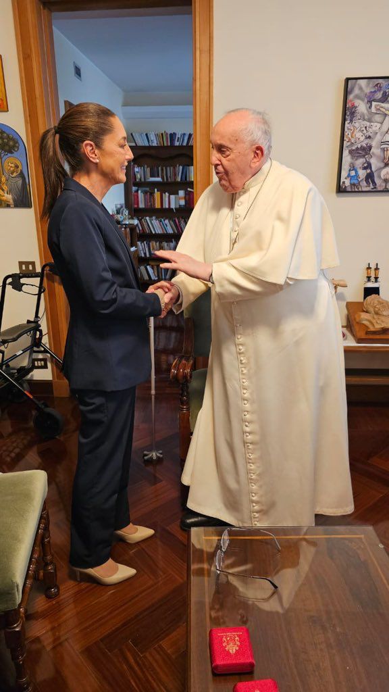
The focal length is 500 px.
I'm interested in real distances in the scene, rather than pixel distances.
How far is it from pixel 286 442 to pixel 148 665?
91cm

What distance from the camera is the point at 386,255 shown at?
3.31 metres

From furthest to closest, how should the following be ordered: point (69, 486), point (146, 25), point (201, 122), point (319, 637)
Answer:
1. point (146, 25)
2. point (201, 122)
3. point (69, 486)
4. point (319, 637)

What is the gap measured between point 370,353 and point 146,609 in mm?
2187

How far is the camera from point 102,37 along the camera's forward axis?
5.20 metres

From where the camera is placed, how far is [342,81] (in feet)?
9.91

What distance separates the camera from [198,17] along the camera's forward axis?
295cm

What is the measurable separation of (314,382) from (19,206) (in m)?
2.48

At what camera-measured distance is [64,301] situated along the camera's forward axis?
3600mm

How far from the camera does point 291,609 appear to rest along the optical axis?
1285 mm

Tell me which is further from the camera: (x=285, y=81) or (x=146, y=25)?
(x=146, y=25)

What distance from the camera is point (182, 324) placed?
6.14 meters

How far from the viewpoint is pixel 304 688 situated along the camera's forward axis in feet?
3.50

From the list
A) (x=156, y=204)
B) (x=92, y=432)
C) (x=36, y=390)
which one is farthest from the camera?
(x=156, y=204)

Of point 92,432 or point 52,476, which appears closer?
point 92,432

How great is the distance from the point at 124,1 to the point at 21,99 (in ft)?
2.91

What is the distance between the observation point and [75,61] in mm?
5527

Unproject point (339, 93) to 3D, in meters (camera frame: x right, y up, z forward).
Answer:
(0.89, 1.55, 3.04)

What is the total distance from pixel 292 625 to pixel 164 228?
23.4 ft

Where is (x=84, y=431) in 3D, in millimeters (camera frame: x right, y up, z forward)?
(-398, -308, 1787)

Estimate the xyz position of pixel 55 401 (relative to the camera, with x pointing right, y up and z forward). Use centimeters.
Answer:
(-104, -41, 371)

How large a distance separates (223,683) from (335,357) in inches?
48.9

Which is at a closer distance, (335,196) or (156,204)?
(335,196)
